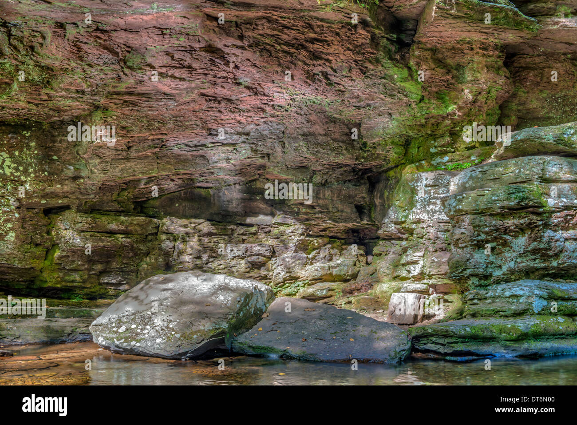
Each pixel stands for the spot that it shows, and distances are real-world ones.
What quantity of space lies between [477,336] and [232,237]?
667 centimetres

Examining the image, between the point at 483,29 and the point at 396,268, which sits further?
the point at 396,268

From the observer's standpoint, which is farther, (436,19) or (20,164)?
(20,164)

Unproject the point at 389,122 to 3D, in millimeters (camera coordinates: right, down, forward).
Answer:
(2326, -2076, 9867)

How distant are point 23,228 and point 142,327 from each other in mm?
5277

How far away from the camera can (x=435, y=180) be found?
362 inches

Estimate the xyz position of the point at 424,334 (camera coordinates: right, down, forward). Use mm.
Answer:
(1857, 1667, 5848)

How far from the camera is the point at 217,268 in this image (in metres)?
10.7

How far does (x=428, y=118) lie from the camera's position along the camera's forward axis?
9.65 meters

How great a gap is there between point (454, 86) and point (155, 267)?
26.2ft

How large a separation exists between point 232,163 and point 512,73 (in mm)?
6791

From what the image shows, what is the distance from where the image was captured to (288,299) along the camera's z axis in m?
6.91

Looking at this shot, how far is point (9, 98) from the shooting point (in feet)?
27.1

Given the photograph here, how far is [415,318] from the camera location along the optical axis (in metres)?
8.21

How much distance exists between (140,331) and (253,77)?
5.03m

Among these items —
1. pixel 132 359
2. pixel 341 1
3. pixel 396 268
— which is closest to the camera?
pixel 132 359

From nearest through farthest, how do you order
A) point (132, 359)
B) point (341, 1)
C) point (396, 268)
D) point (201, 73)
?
point (132, 359)
point (341, 1)
point (201, 73)
point (396, 268)

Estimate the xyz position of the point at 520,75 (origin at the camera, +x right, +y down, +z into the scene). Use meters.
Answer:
(5.31, -3.13, 9.81)

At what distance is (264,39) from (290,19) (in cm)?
59

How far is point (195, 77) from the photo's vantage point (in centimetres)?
807

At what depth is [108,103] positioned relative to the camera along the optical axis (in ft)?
28.4

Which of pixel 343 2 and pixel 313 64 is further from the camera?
pixel 313 64

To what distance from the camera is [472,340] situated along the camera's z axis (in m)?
5.69
